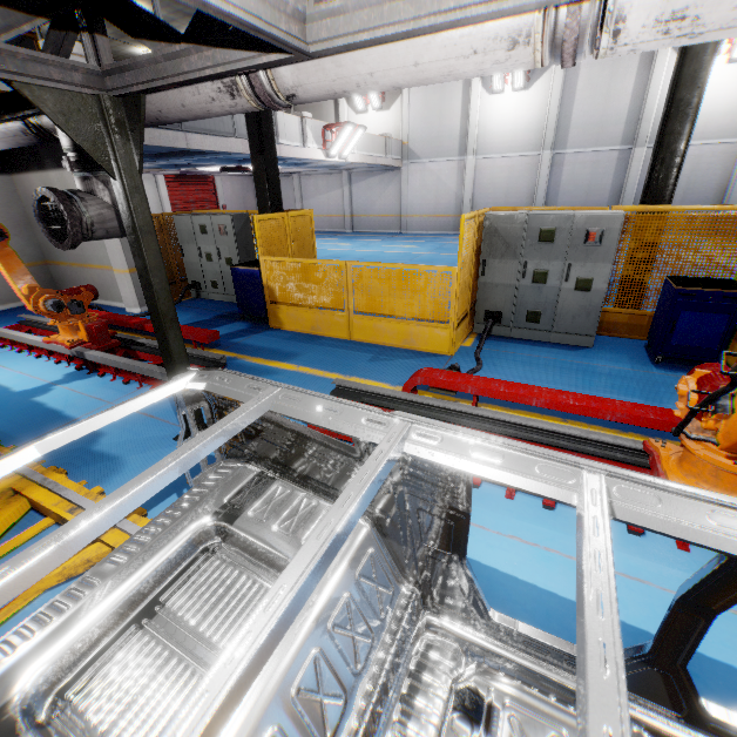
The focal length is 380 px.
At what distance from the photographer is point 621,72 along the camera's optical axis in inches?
673

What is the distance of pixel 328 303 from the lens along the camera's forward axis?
723 centimetres

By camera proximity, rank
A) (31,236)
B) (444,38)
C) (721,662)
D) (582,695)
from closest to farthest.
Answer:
1. (582,695)
2. (444,38)
3. (721,662)
4. (31,236)

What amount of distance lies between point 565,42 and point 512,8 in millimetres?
334

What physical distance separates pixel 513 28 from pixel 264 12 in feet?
4.25

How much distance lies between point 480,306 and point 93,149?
606cm

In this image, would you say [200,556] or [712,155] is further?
[712,155]

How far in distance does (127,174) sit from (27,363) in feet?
18.2

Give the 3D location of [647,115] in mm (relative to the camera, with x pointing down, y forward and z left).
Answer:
(-11492, 17140, -12664)

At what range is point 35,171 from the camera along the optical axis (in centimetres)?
932

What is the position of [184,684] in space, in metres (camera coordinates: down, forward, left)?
(1.22, 1.44, 0.71)

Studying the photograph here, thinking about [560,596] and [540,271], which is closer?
[560,596]

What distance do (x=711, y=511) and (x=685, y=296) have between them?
594 centimetres

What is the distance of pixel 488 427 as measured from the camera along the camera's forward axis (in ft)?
13.2

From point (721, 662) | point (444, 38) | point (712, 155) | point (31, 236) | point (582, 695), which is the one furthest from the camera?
point (712, 155)

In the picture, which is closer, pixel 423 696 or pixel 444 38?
pixel 423 696

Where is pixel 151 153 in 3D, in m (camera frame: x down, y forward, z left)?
(-7.27, 12.63, 7.31)

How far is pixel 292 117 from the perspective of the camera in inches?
547

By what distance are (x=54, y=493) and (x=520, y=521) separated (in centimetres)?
418

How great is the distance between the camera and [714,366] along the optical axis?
10.1 feet

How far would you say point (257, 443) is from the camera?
87.3 inches

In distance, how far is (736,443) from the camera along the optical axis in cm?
241

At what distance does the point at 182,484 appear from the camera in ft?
12.5
